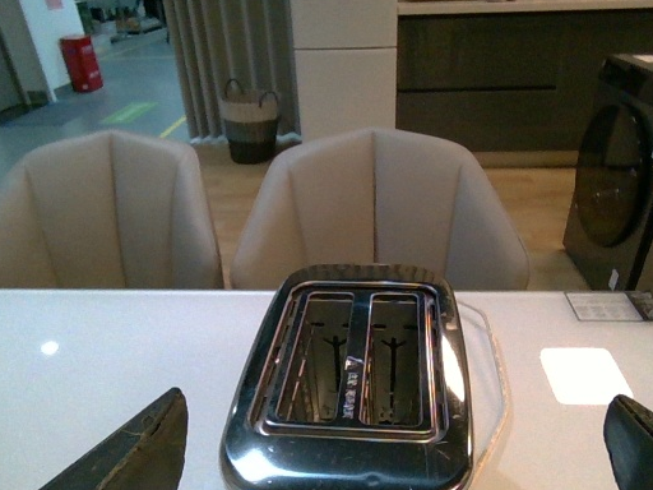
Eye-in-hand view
Looking at this photo, what's the depth of the toaster at (x=350, y=458) (mm)? Roughly is fine. Answer: 286 millimeters.
Before approaching the toaster at (x=350, y=458), how far must I move horizontally and vertically to be lined up (mm)? Roughly is fine. Answer: Left: 10 millimeters and down: 153 millimeters.
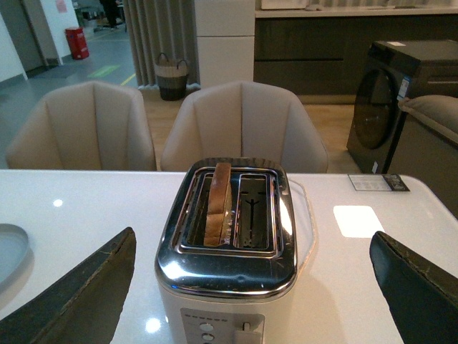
Looking at this photo, what's the depth of the toaster at (x=229, y=275) (mm)? Roughly is fine. Answer: 277 millimeters.
Before approaching the toaster at (x=229, y=275), how far must I move horizontally and vertically to be lined up (mm)? Roughly is fine. Answer: Left: 8 millimeters and down: 153 millimeters.
